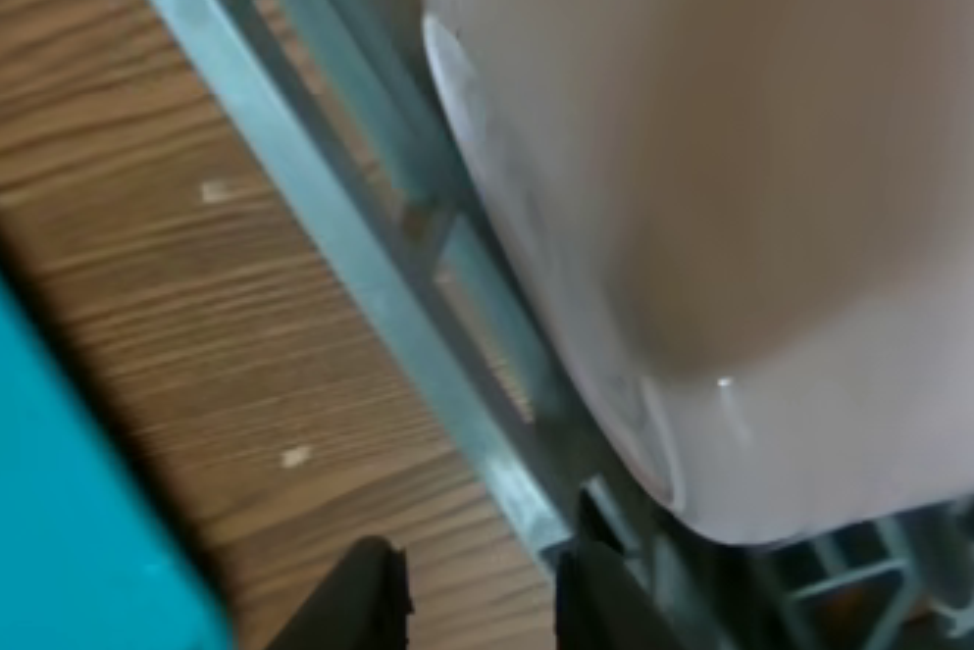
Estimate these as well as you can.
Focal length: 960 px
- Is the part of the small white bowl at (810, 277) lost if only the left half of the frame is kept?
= yes
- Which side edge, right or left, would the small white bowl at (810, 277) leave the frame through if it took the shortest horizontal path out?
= right
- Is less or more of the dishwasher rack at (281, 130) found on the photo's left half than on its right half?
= more
